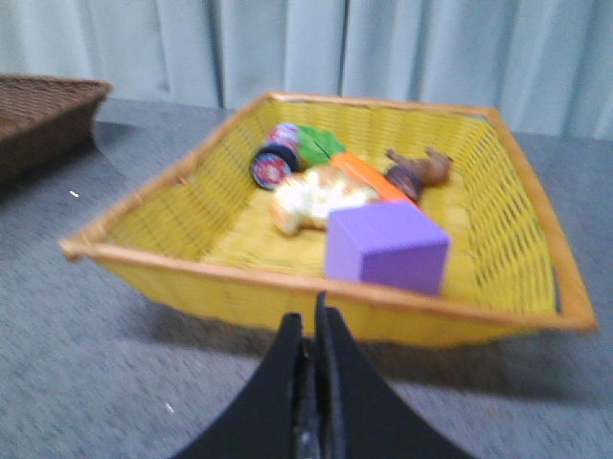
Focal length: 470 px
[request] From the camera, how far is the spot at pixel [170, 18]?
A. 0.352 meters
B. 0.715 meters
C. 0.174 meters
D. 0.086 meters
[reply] B
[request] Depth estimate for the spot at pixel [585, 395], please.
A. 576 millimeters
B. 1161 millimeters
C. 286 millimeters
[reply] C
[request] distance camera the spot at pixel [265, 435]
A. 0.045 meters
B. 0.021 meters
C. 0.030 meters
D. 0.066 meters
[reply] D
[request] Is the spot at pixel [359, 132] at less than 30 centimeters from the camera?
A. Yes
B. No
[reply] B
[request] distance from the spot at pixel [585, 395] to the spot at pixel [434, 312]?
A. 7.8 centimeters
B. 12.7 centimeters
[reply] B
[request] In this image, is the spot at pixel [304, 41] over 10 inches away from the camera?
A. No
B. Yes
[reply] B
